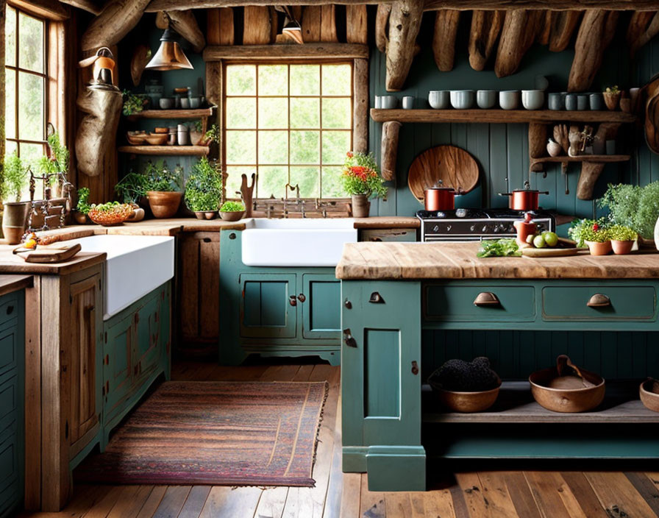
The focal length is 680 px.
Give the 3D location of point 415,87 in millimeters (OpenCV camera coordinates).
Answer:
(717, -1424, 5621)

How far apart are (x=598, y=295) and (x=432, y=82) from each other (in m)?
3.42

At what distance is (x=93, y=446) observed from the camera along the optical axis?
9.60ft

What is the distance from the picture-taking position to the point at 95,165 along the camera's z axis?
4.99 meters

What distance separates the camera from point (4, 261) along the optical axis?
2.58m

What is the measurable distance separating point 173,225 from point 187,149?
97 centimetres

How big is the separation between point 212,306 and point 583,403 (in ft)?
9.19

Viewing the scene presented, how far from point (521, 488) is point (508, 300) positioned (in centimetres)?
74

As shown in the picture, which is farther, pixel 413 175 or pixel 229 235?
pixel 413 175

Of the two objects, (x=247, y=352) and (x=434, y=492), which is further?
(x=247, y=352)

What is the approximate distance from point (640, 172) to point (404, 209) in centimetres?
195

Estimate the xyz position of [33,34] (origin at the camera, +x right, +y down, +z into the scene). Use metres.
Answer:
(-1.98, -1.50, 4.54)

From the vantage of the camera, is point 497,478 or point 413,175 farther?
point 413,175

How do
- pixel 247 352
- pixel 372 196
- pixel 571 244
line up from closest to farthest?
1. pixel 571 244
2. pixel 247 352
3. pixel 372 196

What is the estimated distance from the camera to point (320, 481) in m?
2.76

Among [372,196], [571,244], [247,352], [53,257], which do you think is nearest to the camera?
[53,257]

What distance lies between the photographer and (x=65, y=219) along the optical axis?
4684 mm

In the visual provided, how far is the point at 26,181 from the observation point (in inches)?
166

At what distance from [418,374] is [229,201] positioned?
3.41 m

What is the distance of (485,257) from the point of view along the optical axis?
2840 mm

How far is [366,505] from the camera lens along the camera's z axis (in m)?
2.53

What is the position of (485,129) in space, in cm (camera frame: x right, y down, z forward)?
(130, -108, 566)

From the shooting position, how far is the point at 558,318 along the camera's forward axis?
2625 mm
